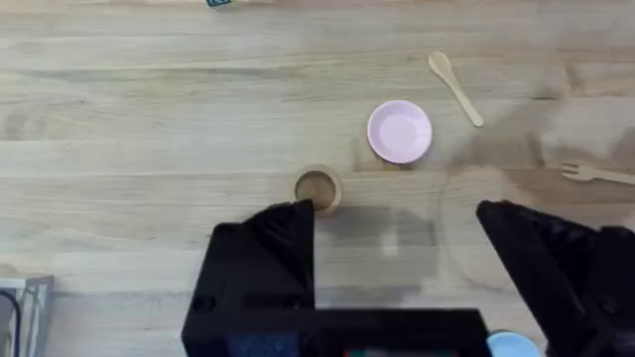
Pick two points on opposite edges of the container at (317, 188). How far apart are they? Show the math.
Real size ≈ 5.1 cm
Edges: (299, 176), (340, 199)
Size in the image = √((340 − 299)² + (199 − 176)²) = 47 px
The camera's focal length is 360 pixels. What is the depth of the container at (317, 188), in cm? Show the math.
Depth = focal length × real size ÷ size in the image = 360 × 5.1 ÷ 47 = 39.1 cm
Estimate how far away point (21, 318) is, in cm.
40.6
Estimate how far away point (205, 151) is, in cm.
44.7
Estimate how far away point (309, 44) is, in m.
0.47
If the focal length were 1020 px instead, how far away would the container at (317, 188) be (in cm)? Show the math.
Depth = focal length × real size ÷ size in the image = 1020 × 5.1 ÷ 47 = 110.7 cm
